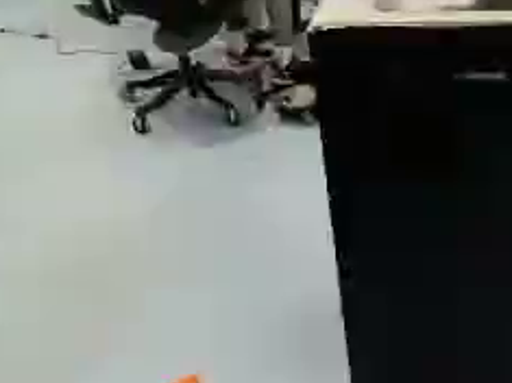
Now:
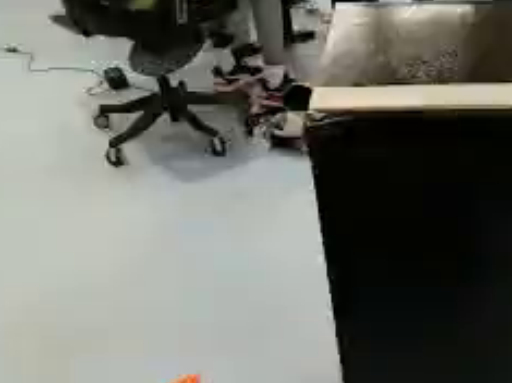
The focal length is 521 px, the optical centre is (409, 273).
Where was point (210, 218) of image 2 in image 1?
[225, 176]
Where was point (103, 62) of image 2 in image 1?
[126, 44]
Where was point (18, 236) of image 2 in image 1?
[57, 189]
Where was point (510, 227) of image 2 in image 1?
[453, 116]
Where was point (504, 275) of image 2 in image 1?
[451, 156]
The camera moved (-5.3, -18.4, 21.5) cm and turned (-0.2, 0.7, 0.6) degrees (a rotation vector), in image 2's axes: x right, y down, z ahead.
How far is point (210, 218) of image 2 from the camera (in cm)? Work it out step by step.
Match in image 1: (225, 176)
Lens distortion: small
Corrected for the turn = (225, 176) rotated by (0.2, -0.7, -0.6) degrees = (217, 176)
Shift in y = 176 − 218 = -42 px
Pixels from centre = 176 − 273 = -97 px
Depth = (focal length × move down − pixels from centre × move ahead) / shift = (521 × (-18.4) − (-97) × 21.5) / (-42) = (-9586.4 − (-2085.5)) / (-42) = -7500.9 / (-42) = 178.6 cm
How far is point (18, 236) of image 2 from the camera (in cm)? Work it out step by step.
Match in image 1: (57, 189)
Lens distortion: small
Corrected for the turn = (57, 189) rotated by (0.2, -0.7, -0.6) degrees = (47, 190)
Shift in y = 190 − 236 = -46 px
Pixels from centre = 190 − 273 = -83 px
Depth = (focal length × move down − pixels from centre × move ahead) / shift = (521 × (-18.4) − (-83) × 21.5) / (-46) = (-9586.4 − (-1784.5)) / (-46) = -7801.9 / (-46) = 169.6 cm
